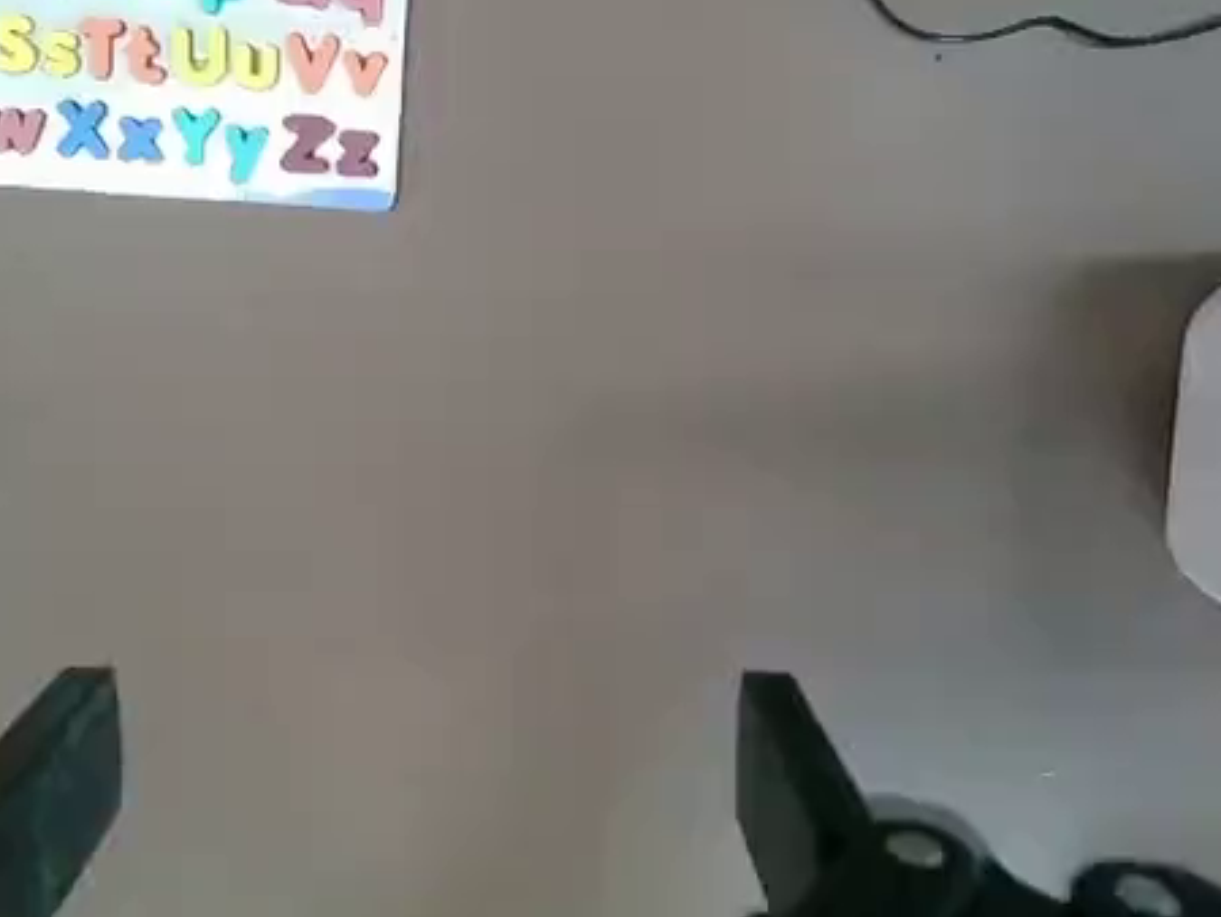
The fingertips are 46.7 cm off the tabletop.
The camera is 61.1 cm above the tabletop.
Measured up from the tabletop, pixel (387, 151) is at 0.0 cm.
